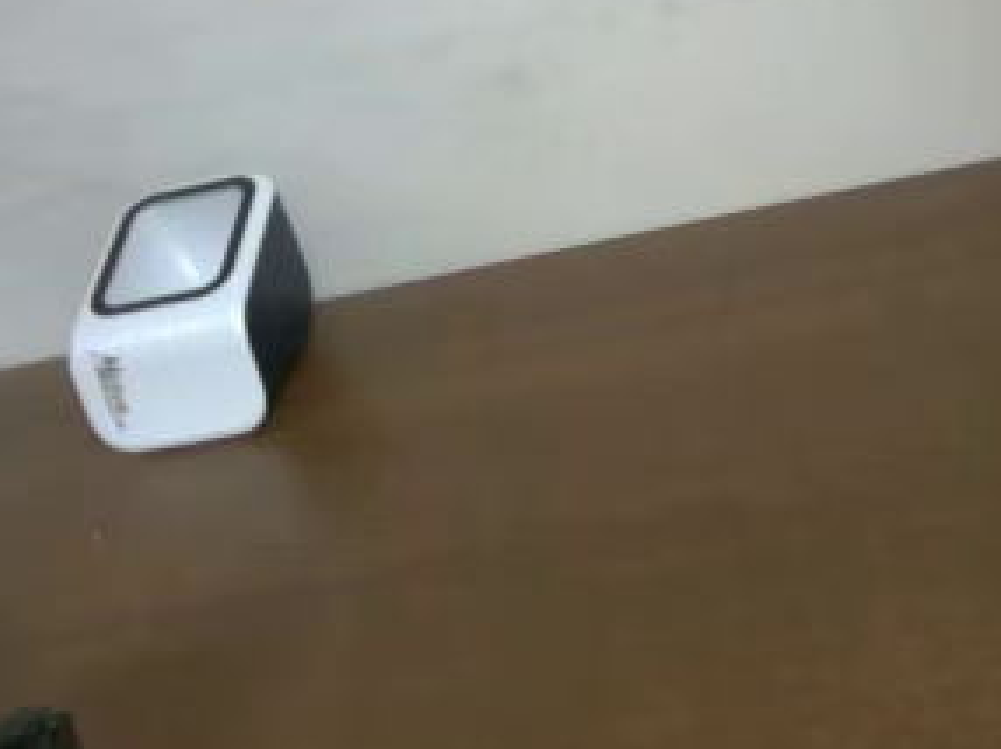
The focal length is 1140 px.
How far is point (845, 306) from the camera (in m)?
0.505
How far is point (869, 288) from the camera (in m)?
0.513
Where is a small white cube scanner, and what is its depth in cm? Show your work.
Position in the image: (190, 337)
Endpoints: (75, 337), (308, 291)
Apparent span = sqrt((308 - 75)**2 + (337 - 291)**2) = 237 px
True span ~ 11.5 cm
Depth = focal length * true span / apparent span = 1140 * 11.5 / 237 = 55.3 cm
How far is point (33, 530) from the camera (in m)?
0.504
